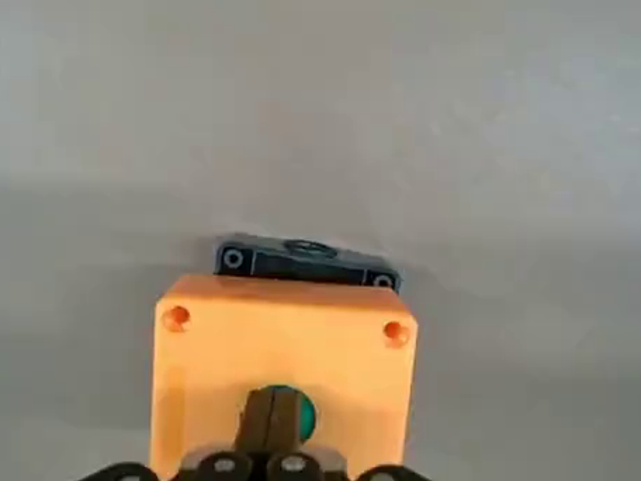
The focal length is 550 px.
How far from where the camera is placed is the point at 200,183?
9.10 inches

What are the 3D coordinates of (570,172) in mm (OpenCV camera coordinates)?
(108, -30, 239)

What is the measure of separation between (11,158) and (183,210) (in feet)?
0.247

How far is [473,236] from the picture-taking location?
24.0 centimetres

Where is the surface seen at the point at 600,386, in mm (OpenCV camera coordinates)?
(129, 67, 252)

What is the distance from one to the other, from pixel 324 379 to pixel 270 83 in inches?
4.95

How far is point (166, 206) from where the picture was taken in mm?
232

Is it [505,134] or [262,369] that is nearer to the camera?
[262,369]

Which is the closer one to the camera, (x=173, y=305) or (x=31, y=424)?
(x=173, y=305)

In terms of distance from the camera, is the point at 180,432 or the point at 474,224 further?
the point at 474,224

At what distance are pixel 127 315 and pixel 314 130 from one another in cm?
11.5

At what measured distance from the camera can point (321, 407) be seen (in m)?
0.167

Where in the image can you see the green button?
(308,417)

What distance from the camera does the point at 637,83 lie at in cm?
23.5

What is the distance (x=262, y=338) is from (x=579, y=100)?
0.172m

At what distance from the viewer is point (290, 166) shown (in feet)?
0.762

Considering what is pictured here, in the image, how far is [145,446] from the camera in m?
0.245

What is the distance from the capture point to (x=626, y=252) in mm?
245
